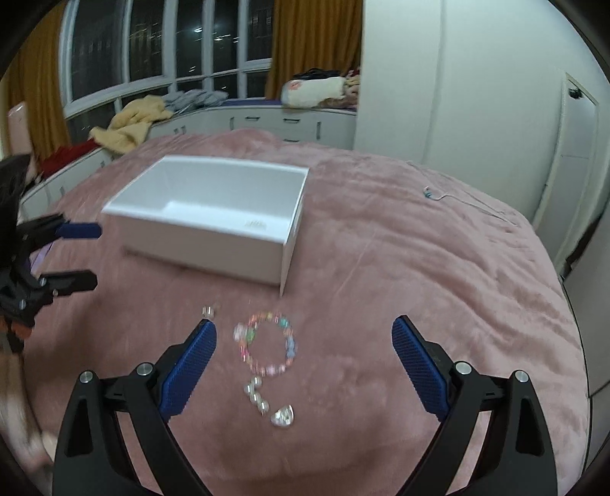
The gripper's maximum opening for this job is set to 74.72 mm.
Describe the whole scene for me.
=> A gripper reaches over a pink-covered bed where an open white box and some beaded jewelry are lying, with another gripper visible at the left edge. Behind the bed are low white cabinets with piled cloth on top, dark curved windows and mustard-coloured curtains. Tall white panels stand on the right.
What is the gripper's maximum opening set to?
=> 74.72 mm
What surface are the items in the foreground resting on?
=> They are resting on a soft, wrinkled pink blanket that looks like a bed cover.
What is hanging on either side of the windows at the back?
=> Mustard-coloured curtains
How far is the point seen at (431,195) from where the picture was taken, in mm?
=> 484mm from the camera.
